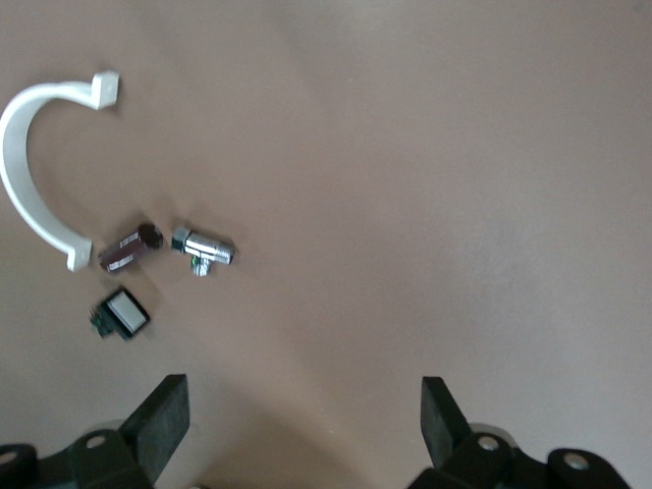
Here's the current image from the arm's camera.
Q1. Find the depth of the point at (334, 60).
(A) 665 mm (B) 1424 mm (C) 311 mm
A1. C

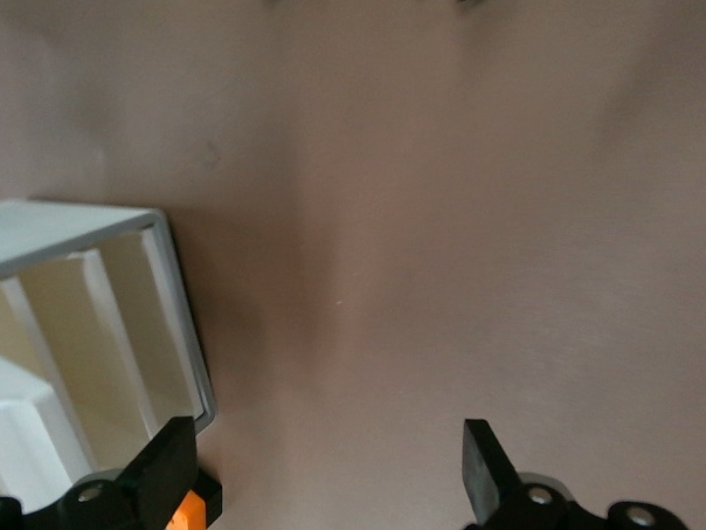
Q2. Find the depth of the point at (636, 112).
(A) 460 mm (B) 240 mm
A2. B

